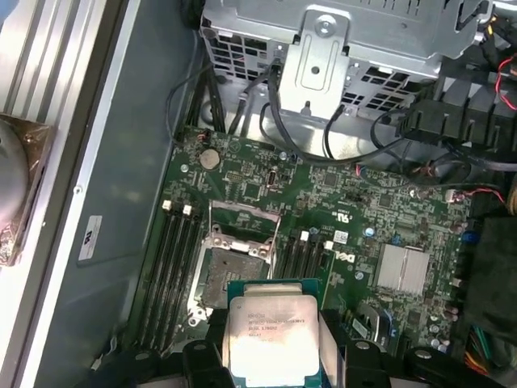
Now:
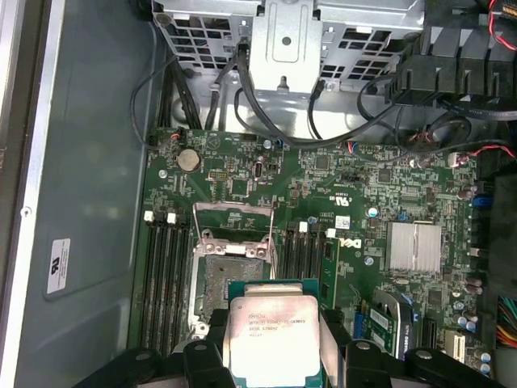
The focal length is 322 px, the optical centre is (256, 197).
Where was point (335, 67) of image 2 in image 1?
[355, 95]
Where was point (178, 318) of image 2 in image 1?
[178, 301]
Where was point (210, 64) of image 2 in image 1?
[242, 75]
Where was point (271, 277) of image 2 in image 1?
[269, 277]
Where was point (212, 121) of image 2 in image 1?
[235, 127]
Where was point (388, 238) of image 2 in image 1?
[379, 258]
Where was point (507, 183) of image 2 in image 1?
[494, 225]
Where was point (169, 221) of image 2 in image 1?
[184, 212]
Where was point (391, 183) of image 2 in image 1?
[390, 208]
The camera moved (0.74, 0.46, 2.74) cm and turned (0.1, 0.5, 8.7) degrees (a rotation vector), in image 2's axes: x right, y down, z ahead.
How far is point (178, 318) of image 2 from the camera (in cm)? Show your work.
Same point in image 1: (178, 301)
Lens distortion: small
Corrected for the turn = (178, 301) rotated by (-0.1, -0.5, -8.7) degrees = (192, 313)
Disparity in x = 192 - 178 = 14 px
Pixels from centre = 192 - 256 = -64 px
Depth = (focal length · move right - pixels from centre · move ahead) / disparity = (322 · 0.74 - (-64) · 2.74) / 14 = (238.28 - (-175.36)) / 14 = 413.64 / 14 = 29.5 cm
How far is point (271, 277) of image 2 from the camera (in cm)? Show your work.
Same point in image 1: (269, 277)
Lens distortion: small
Corrected for the turn = (269, 277) rotated by (-0.1, -0.5, -8.7) degrees = (278, 275)
Disparity in x = 278 - 271 = 7 px, too small to triangulate
Depth ≈ 28.8 cm
